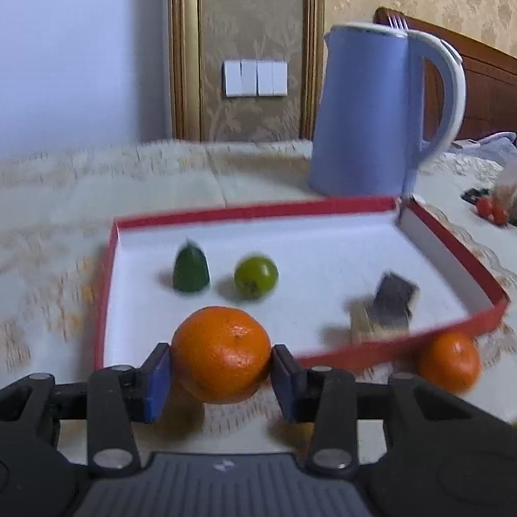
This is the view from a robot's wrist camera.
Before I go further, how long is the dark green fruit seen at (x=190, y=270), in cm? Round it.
4
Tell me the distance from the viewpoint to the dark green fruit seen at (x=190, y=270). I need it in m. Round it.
0.29
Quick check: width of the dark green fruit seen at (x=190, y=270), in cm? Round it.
3
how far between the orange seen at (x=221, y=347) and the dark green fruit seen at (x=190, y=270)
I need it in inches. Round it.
6
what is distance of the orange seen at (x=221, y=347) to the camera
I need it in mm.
132
